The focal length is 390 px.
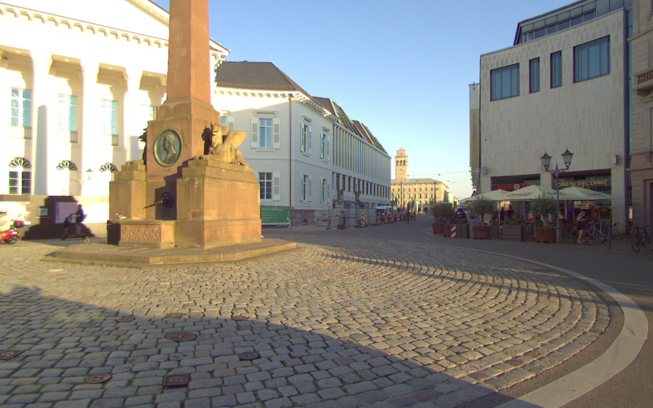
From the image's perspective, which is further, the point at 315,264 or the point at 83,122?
the point at 83,122

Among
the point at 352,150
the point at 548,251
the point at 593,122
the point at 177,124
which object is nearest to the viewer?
the point at 177,124

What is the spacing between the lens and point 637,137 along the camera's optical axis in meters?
24.1

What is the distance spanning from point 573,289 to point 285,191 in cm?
3275

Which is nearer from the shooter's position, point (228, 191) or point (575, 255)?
point (228, 191)

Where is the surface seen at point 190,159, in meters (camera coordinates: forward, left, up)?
(10.48, 3.75, 1.17)

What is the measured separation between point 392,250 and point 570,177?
21865mm

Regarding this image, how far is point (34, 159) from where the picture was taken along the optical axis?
26.1 metres

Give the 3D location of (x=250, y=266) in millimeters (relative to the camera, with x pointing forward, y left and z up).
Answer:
(8452, 1696, -1318)

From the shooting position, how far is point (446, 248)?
556 inches

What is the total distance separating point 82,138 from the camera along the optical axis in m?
27.7

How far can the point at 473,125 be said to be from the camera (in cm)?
3798

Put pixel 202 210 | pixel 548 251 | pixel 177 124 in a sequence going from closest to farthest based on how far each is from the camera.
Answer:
pixel 202 210 < pixel 177 124 < pixel 548 251

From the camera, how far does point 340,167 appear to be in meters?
54.6

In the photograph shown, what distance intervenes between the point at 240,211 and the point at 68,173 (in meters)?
26.3

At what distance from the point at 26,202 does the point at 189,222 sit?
17.9 meters

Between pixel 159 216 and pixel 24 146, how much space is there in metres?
26.5

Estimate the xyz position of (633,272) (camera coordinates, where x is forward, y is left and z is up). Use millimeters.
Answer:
(9681, -7429, -1581)

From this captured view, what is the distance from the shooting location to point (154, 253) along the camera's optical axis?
855 centimetres

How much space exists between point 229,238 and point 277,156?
92.6ft

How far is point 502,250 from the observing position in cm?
1357

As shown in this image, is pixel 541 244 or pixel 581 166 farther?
pixel 581 166

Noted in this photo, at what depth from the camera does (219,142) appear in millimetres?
11148
